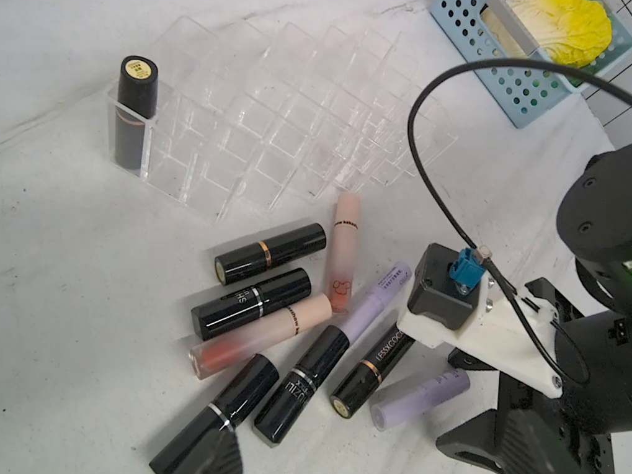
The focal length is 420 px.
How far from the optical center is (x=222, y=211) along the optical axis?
302 millimetres

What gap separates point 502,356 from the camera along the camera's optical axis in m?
0.219

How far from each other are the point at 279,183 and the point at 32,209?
0.157 m

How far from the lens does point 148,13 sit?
338 mm

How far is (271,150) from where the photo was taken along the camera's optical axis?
33.8 cm

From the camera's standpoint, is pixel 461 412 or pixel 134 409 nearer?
pixel 134 409

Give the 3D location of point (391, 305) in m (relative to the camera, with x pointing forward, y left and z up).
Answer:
(0.330, -0.061, -0.050)

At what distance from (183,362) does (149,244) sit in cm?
7.2

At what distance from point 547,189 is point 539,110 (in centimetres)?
8.8

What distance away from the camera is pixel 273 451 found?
0.857 ft

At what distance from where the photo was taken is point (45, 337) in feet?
0.780

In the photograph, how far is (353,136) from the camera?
1.246 ft

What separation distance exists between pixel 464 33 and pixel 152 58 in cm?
36.0

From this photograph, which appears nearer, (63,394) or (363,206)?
(63,394)

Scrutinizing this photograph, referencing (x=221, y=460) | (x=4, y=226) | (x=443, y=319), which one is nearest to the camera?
(x=221, y=460)

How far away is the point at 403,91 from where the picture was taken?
43.3cm

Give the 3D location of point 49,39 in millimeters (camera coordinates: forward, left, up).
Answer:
(297, 183, 129)
